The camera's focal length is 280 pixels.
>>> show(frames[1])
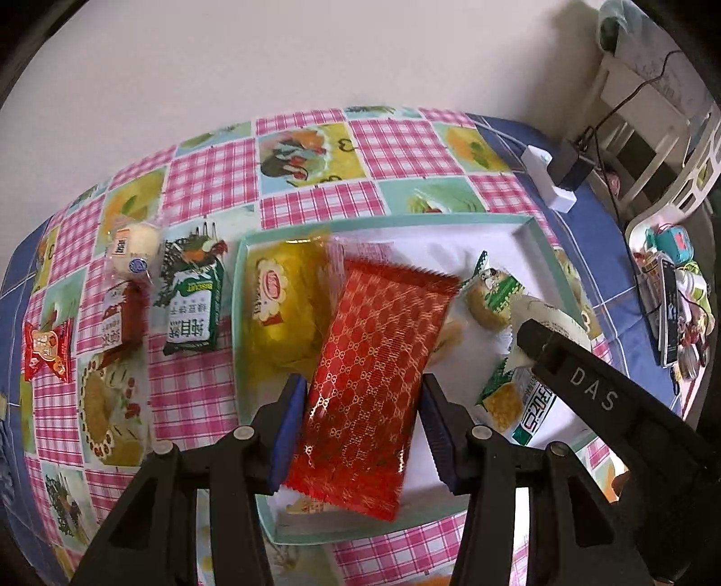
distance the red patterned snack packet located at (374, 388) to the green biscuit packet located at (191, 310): 15.5 centimeters
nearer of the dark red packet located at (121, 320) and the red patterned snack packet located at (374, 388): the red patterned snack packet
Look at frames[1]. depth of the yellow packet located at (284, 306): 16.1 centimeters
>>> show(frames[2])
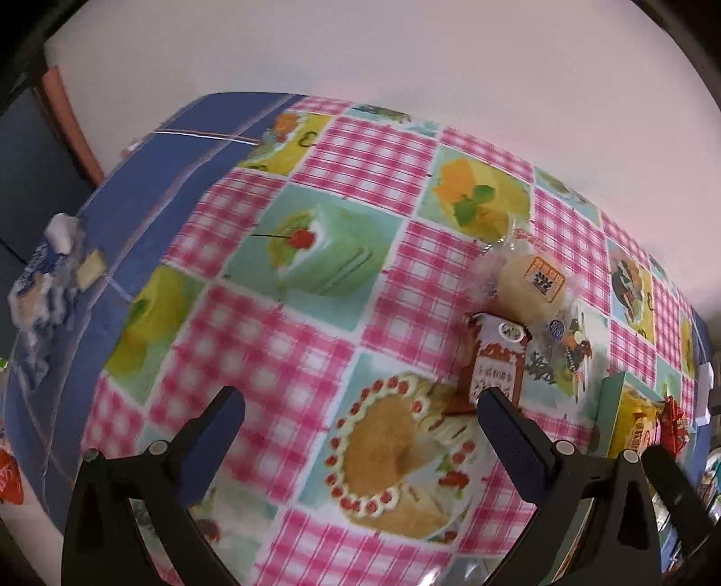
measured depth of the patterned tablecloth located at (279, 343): 18.3 centimeters
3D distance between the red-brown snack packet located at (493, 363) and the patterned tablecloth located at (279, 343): 14.3 centimeters
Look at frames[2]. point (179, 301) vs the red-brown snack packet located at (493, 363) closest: the red-brown snack packet located at (493, 363)
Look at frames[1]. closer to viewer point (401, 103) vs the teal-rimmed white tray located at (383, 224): the teal-rimmed white tray located at (383, 224)
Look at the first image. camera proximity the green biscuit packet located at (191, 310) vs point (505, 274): the green biscuit packet located at (191, 310)
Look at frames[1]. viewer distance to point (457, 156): 31.3 centimeters
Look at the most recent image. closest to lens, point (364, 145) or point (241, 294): point (241, 294)
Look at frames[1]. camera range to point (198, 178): 26.4 centimeters
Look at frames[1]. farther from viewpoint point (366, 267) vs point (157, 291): point (157, 291)
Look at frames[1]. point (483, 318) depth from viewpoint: 20.9 centimeters
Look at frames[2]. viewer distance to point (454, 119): 27.4 centimeters
